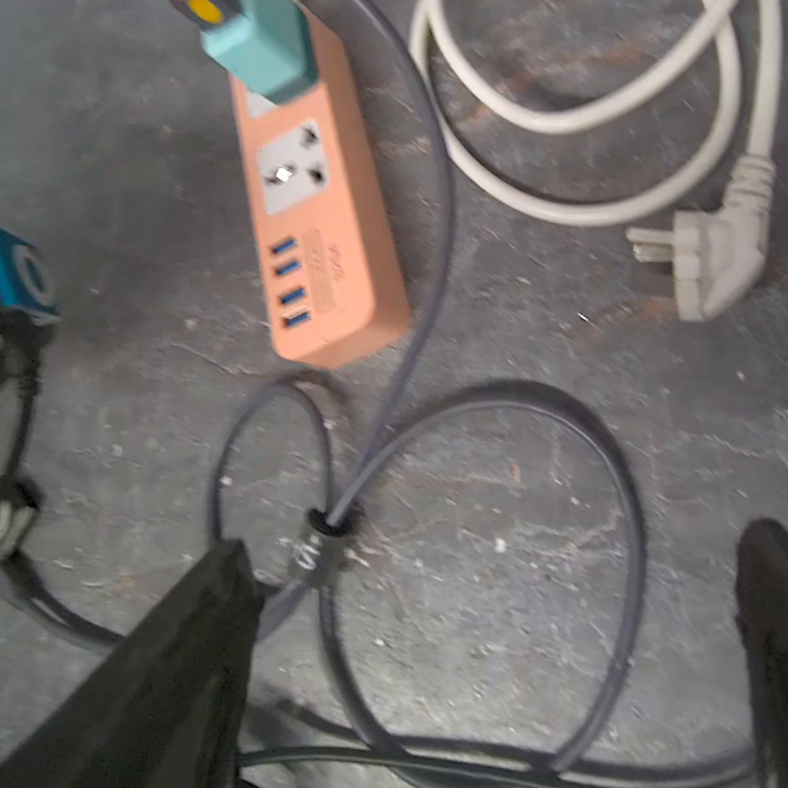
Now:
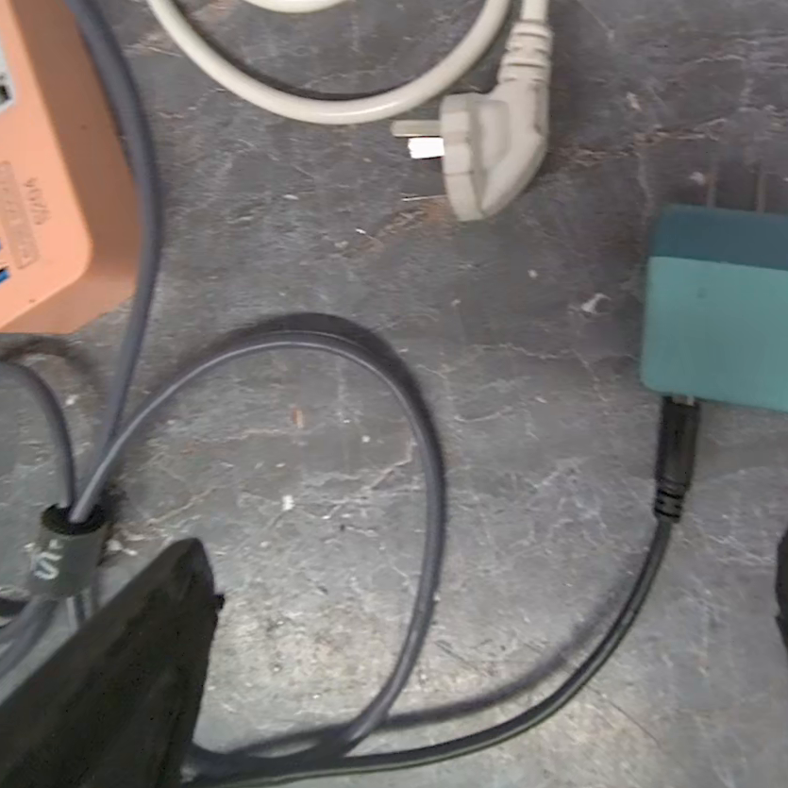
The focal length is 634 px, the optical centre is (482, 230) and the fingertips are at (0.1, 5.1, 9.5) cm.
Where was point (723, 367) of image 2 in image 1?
out of view
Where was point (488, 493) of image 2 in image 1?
[686, 572]
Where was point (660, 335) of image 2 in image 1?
out of view
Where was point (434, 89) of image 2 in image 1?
[659, 203]
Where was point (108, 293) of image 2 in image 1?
[373, 341]
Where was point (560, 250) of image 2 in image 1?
[768, 357]
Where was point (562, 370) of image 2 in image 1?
[765, 469]
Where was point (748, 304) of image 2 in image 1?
out of view
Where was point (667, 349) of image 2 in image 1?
out of view
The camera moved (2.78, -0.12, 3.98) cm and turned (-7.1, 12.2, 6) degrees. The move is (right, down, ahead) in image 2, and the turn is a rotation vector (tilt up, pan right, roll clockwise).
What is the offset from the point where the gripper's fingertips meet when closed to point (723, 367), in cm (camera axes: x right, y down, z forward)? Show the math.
Match in image 1: out of view, so can't triangulate
Depth by eye ~ 15.8 cm
Right of the camera ~ 6.0 cm
Down from the camera ~ 3.2 cm
Offset = (right, down, depth) - fingertips = (6.0, 3.2, 15.8) - (0.1, 5.1, 9.5) = (5.9, -1.9, 6.3) cm
Would the fingertips close on that exact spot? no
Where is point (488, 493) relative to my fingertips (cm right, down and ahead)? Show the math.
Match in image 1: (686, 572)
Lens distortion: small
Corrected for the turn = (686, 572) rotated by (7.1, -12.2, -6) degrees = (565, 450)
Shift in x = 565 - 488 = 77 px
Pixels from centre = 565 - 482 = 83 px
Depth = (focal length * move right - pixels from centre * move ahead) / shift = (634 * 2.78 - 83 * 3.98) / 77 = (1762.52 - 330.34) / 77 = 1432.18 / 77 = 18.6 cm
Right of the camera ~ 0.2 cm
Down from the camera ~ 7.2 cm
Offset = (right, down, depth) - fingertips = (0.2, 7.2, 18.6) - (0.1, 5.1, 9.5) = (0.1, 2.1, 9.1) cm
Would the fingertips close on that exact spot? no
